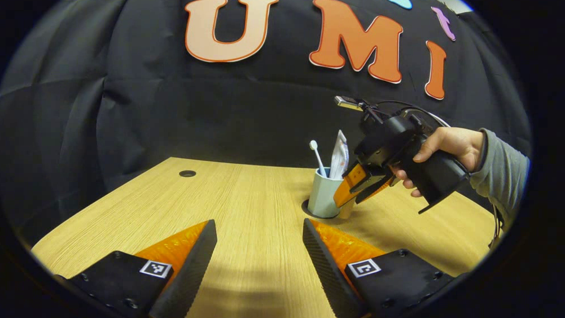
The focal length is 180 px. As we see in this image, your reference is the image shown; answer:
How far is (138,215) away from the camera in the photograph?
0.992ft

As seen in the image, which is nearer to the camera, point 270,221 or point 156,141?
point 270,221

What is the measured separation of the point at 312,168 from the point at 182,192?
0.49 metres

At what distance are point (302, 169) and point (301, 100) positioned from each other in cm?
30.1

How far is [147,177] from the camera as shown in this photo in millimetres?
479

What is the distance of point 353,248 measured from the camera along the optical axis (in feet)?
0.33

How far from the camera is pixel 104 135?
1.358 feet

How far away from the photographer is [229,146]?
63.2 centimetres

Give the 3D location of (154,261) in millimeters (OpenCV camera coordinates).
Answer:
(-65, 66, 64)

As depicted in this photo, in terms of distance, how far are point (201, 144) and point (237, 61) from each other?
36.0 cm

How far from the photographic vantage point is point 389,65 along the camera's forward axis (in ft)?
1.68

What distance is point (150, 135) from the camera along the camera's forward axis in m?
0.55

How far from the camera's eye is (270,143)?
0.64m

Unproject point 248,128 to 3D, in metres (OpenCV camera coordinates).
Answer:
(-0.116, -0.119, 0.606)

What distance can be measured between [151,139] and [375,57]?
3.041 ft

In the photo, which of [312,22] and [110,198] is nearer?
[110,198]

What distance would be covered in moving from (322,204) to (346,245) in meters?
0.32

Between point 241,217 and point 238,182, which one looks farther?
point 238,182

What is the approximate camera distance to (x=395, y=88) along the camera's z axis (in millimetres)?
561

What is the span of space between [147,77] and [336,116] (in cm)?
71.2

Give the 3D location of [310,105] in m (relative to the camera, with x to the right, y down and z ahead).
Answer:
(0.098, -0.202, 0.585)
